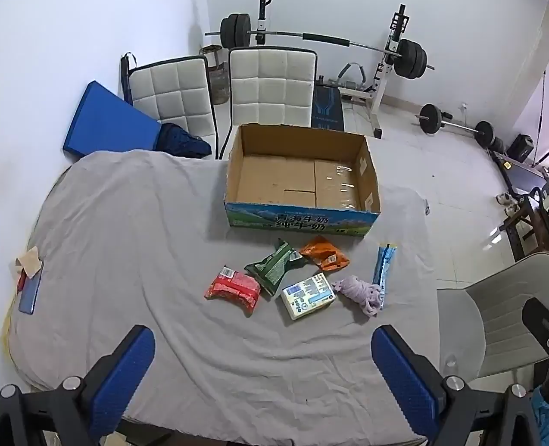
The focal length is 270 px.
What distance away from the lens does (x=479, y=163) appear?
1.78 metres

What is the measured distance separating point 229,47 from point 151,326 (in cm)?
164.4

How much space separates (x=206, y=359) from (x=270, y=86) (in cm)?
95.9

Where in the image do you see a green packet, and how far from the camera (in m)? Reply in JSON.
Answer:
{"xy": [275, 266], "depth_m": 0.462}

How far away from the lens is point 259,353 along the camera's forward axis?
0.39 m

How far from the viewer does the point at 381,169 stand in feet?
5.21

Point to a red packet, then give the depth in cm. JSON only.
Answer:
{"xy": [234, 288], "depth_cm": 43.8}

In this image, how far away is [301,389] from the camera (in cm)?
36.2

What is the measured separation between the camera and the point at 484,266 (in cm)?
126.8

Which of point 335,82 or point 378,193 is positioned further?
point 335,82

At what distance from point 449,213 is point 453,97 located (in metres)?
1.20

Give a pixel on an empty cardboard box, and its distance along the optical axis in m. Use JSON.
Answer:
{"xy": [303, 176], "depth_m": 0.571}

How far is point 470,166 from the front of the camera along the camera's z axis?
173.4cm

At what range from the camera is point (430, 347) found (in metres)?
0.40

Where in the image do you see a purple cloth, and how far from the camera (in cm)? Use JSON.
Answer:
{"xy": [359, 292], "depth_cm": 44.3}

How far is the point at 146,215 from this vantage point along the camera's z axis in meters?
0.51

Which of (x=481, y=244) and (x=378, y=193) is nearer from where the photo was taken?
(x=378, y=193)

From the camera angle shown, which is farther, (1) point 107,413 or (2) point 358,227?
(2) point 358,227

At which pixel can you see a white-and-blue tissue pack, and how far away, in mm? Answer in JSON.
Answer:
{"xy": [308, 295], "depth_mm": 434}

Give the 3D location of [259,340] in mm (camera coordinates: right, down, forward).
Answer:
(-23, 191, 403)

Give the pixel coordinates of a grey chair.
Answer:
(510, 322)

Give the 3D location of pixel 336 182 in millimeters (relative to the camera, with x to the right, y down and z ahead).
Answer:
(137, -89, 569)

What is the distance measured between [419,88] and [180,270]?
231.4cm
